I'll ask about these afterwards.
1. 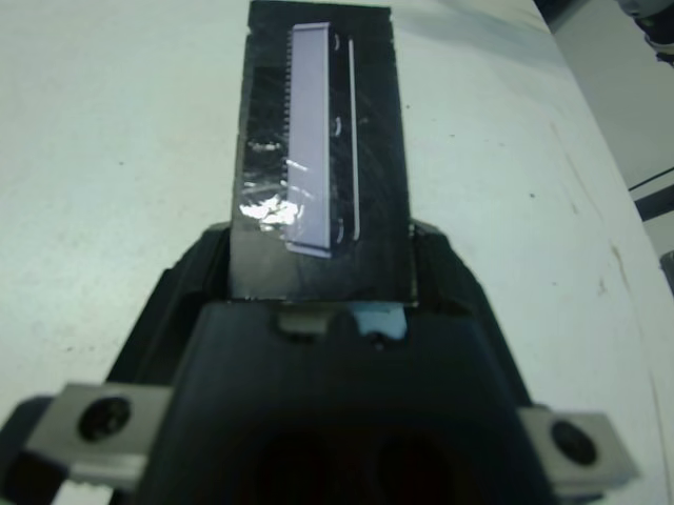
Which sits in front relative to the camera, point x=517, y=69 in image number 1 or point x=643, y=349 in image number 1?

point x=643, y=349 in image number 1

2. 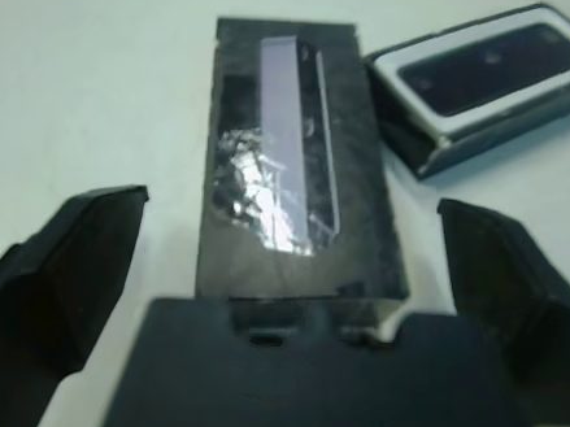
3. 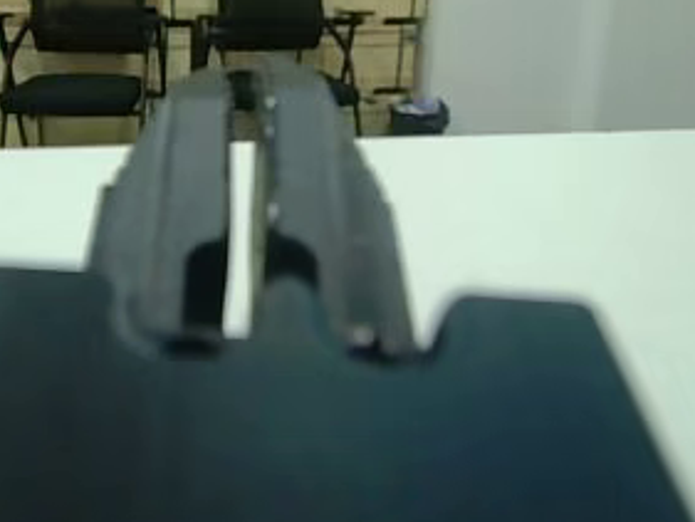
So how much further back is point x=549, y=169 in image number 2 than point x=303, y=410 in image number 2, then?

13.6 cm

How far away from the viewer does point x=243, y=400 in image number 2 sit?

4.5 cm

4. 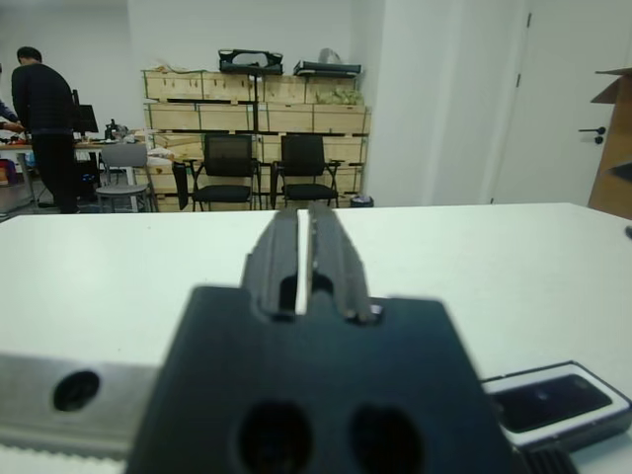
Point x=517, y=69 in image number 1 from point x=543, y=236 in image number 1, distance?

19.4 cm

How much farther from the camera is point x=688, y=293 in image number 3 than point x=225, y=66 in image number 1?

27.8 cm

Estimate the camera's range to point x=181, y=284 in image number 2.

13.7 cm

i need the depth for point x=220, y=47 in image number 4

307.6 cm

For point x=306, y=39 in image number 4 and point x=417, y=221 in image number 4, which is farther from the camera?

point x=306, y=39 in image number 4

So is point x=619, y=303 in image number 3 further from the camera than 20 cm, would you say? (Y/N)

Y

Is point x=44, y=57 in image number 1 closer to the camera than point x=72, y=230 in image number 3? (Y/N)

Y

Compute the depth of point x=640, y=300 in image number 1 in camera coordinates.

21.2 cm

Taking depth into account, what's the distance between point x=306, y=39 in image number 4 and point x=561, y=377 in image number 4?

371.3 cm

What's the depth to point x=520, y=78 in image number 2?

16.3 cm

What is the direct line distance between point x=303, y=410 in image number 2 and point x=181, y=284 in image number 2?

10.1 cm

